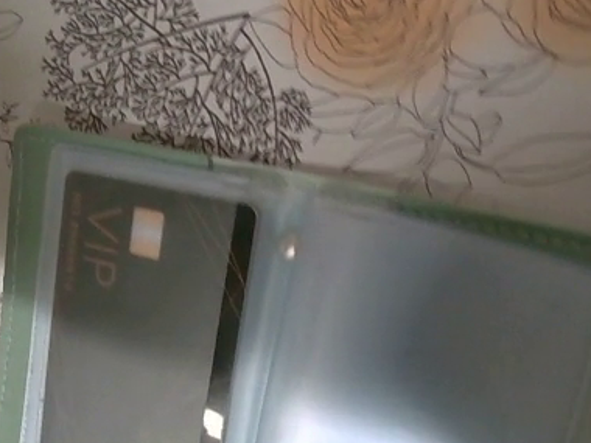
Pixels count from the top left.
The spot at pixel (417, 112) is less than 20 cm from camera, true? Yes
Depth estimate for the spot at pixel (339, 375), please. About 13.1 cm
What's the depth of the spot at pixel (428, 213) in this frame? About 12.3 cm
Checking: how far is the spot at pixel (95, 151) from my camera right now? About 15.8 cm
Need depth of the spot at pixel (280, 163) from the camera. About 13.7 cm
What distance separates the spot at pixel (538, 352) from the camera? About 11.4 cm
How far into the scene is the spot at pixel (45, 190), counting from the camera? About 16.7 cm
